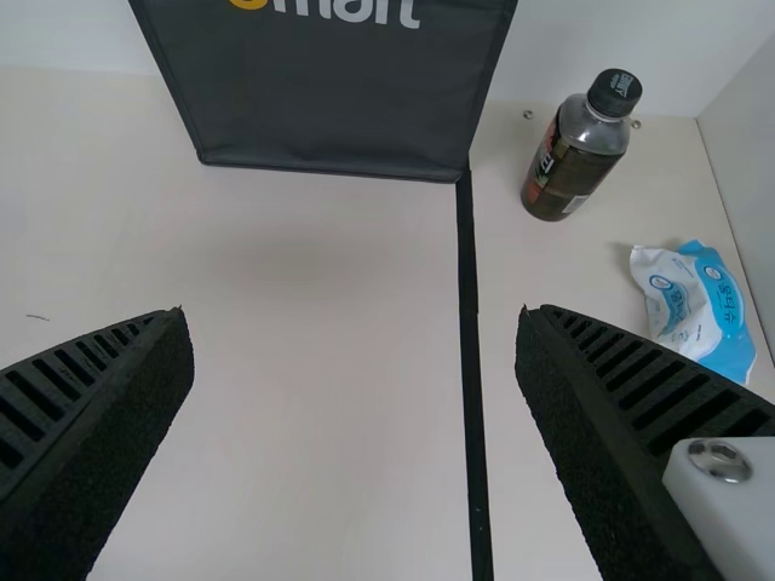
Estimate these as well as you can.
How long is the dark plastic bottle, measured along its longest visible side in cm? 16.4 centimetres
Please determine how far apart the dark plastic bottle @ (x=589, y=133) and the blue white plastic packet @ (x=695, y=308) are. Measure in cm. 18.4 centimetres
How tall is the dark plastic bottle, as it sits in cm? 16.4 centimetres
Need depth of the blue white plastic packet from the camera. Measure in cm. 42.5 centimetres
